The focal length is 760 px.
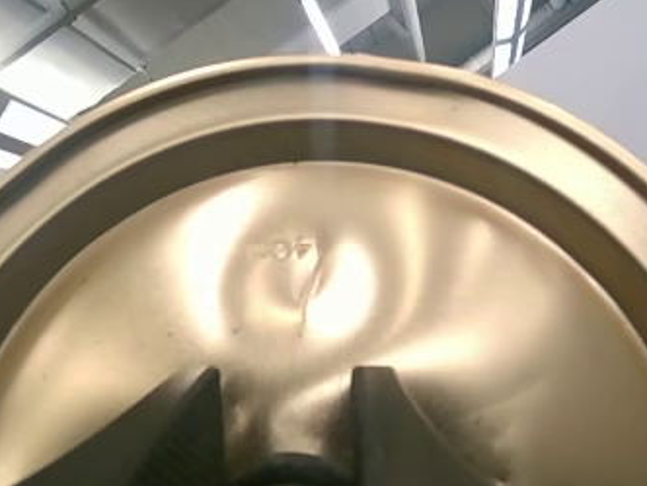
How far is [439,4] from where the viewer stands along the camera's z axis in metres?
3.486

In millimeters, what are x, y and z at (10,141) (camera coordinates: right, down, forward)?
(-720, -236, 1779)

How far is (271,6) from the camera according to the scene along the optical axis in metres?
2.469

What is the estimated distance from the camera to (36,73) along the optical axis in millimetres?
1957

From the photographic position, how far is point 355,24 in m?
2.874

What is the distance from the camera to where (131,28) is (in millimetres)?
2014

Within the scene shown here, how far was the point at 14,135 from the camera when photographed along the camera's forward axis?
1.779m

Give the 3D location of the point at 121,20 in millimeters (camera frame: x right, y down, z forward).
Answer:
(-522, -579, 1975)

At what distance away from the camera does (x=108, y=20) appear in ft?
6.394

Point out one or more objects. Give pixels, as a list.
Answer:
- gold lid [511, 309]

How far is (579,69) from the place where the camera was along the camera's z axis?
1.359 feet
